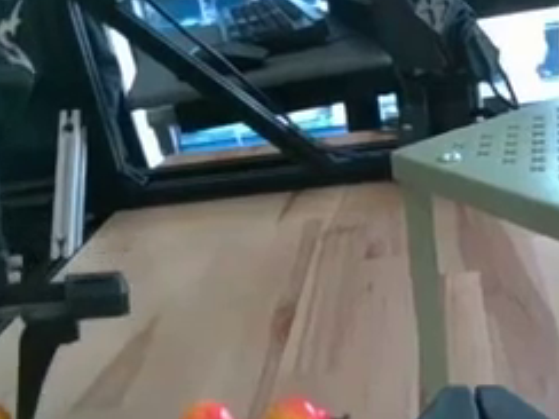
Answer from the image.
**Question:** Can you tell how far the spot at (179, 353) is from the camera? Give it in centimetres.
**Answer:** Around 51.1 centimetres.

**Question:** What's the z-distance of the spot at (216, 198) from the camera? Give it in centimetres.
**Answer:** Depth: 79.7 centimetres.

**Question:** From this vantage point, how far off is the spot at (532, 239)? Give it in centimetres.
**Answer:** Somewhere near 56.2 centimetres.

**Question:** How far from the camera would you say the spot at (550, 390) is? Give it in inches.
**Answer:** 15.1 inches from the camera.

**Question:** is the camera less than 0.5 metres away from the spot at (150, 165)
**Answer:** no

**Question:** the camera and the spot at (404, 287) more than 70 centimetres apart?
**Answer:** no

